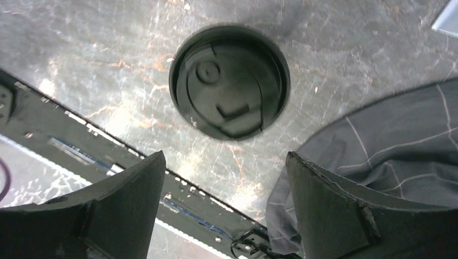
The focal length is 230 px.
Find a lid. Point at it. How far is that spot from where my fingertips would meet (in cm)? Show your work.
Where the fingertips would meet: pixel (225, 156), depth ≈ 15.0 cm
Lid: pixel (229, 73), depth ≈ 15.3 cm
Forward = object depth - fingertip depth = 15.3 - 15.0 = 0.3 cm
Right of the fingertips ≈ 0.3 cm
Down from the fingertips ≈ -5.4 cm
Total distance = sqrt(forward^2 + right^2 + down^2) = sqrt(0.3^2 + 0.3^2 + (-5.4)^2) = 5.4 cm
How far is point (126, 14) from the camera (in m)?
0.247
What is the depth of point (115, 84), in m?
0.293
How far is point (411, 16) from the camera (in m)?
0.213
